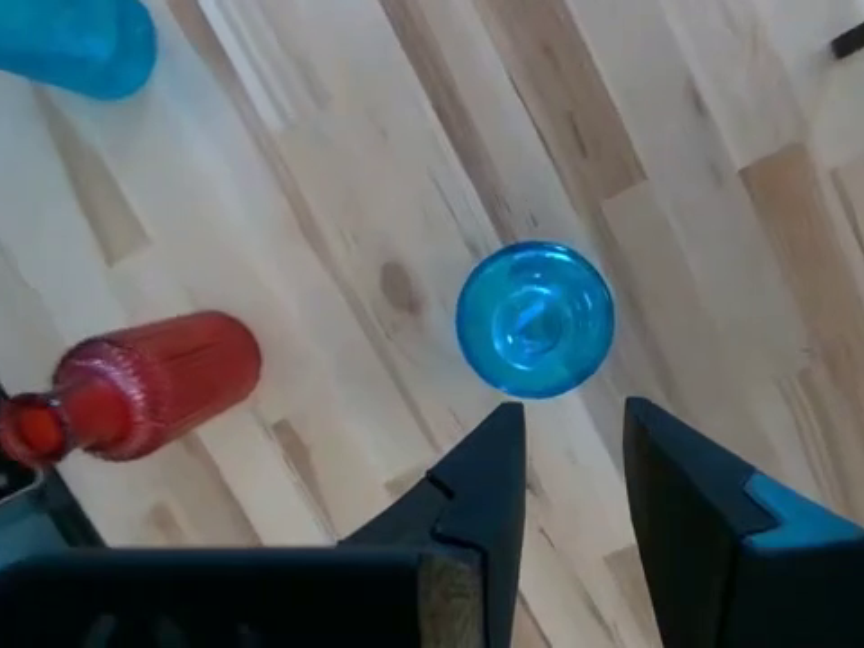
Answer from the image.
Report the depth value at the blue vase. About 24.2 cm
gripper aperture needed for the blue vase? About 6.8 cm
